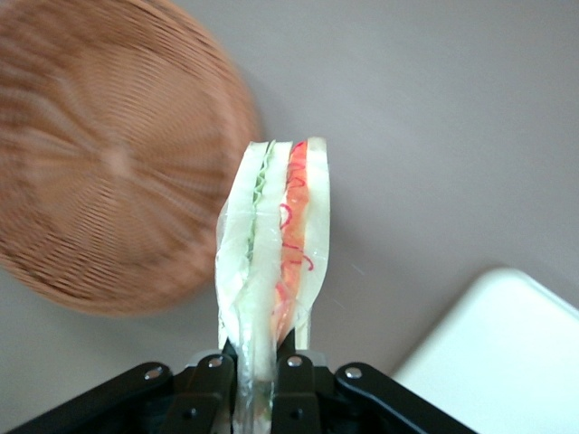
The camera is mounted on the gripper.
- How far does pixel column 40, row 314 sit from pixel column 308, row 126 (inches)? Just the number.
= 14.9
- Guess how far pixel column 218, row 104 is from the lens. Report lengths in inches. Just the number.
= 12.6
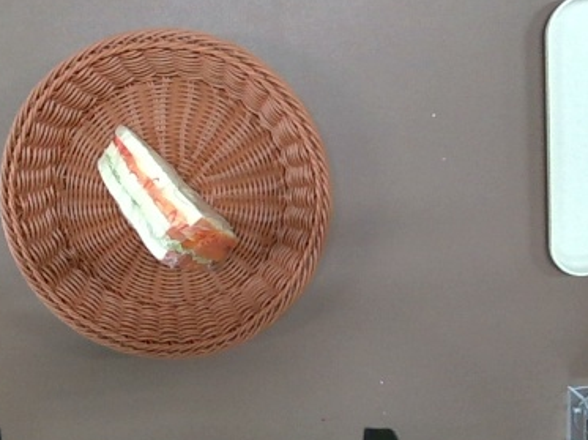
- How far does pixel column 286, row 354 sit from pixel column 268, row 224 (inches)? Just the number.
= 5.6
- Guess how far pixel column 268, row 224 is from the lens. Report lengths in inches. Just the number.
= 23.1
